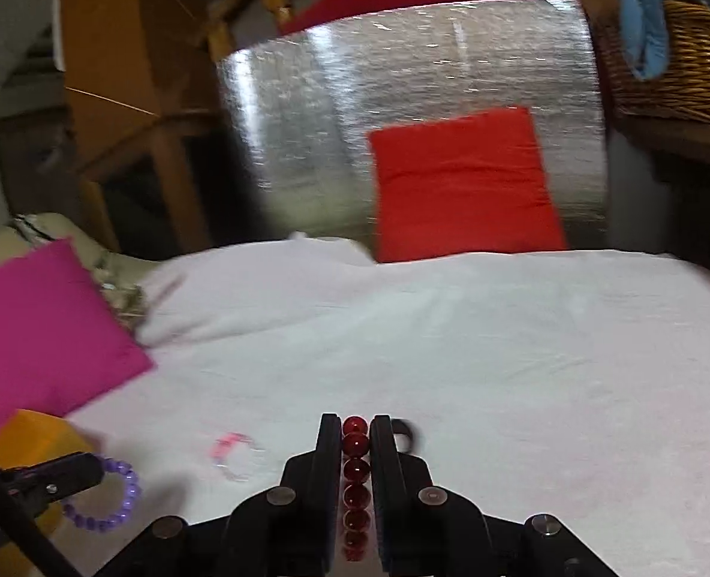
I need the actual distance from the surface at x=95, y=88 to the surface at x=382, y=121, not the on-screen one. Measure in cm. Roughly is fine. Leave out the unit. -> 86
I need the actual distance from the surface at x=624, y=317 to the surface at x=120, y=50, not the on-screen one. Measure in cm. Roughly is fine. Leave out the unit. -> 126
I need the actual distance from the surface at x=331, y=82 to the surface at x=330, y=541, not the on-screen one. Measure in cm. Roughly is fine. Leave out the unit. -> 100
Guess how far the surface at x=271, y=128 is from the lens. Measure in cm. Roughly is fine. Leave out the unit. -> 96
At what distance from the camera does the surface at x=120, y=50 appear? Measure in cm. Roughly is fine. Leave out the unit. -> 72
Where along the depth axis is the surface at x=95, y=88, counting from the camera? Measure in cm. Roughly is fine. Leave out the unit. -> 77
Is it more than 20 cm from the camera to the surface at x=330, y=541? True or false? -> False.
